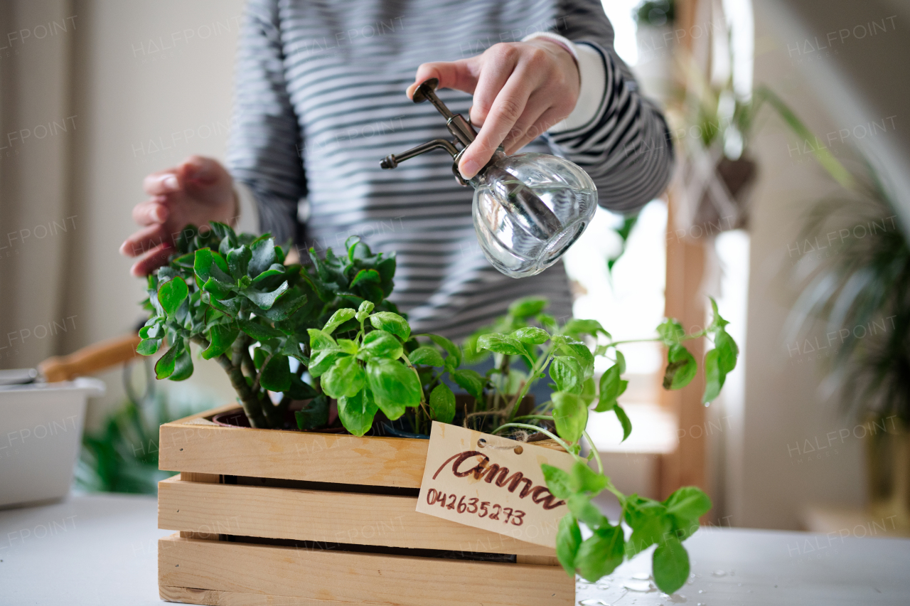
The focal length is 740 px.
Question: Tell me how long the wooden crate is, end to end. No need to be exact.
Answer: It's 31 centimetres long.

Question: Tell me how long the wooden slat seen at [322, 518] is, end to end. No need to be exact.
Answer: It's 29 centimetres long.

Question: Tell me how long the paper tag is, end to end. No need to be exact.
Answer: It's 10 centimetres long.

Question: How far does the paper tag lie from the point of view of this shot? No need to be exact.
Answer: 51 centimetres.

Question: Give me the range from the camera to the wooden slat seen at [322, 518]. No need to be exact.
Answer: It's roughly 53 centimetres from the lens.

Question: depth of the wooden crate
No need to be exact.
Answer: Somewhere near 53 centimetres.

